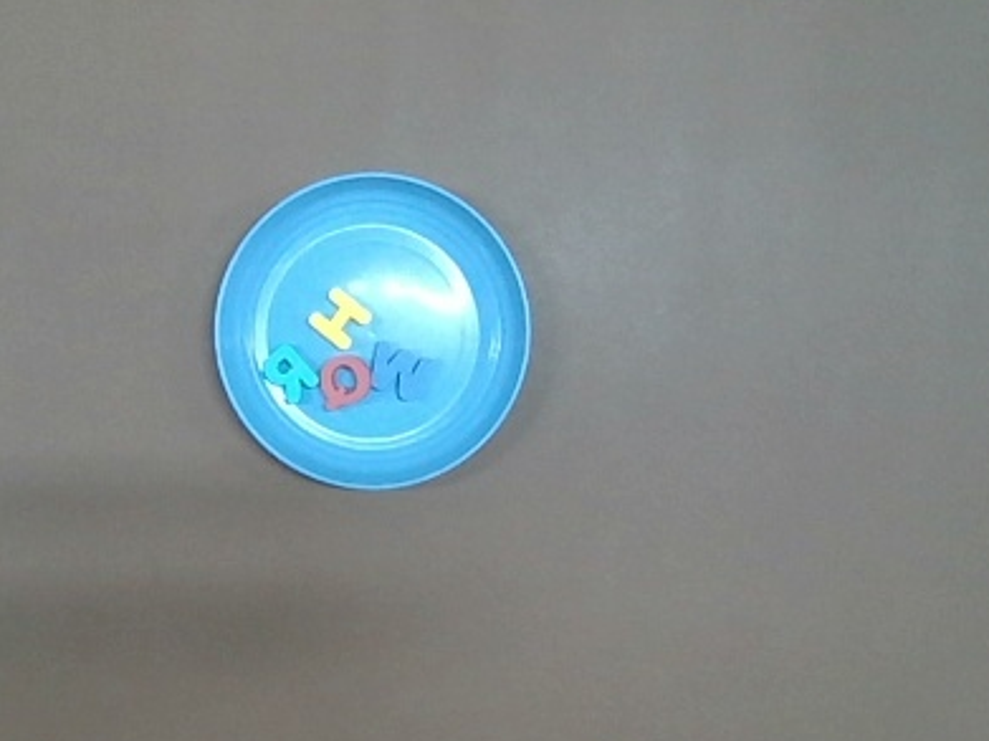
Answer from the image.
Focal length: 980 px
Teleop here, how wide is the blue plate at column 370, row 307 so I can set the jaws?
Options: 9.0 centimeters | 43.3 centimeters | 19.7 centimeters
19.7 centimeters
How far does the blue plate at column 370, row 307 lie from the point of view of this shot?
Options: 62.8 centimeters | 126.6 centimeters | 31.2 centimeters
62.8 centimeters
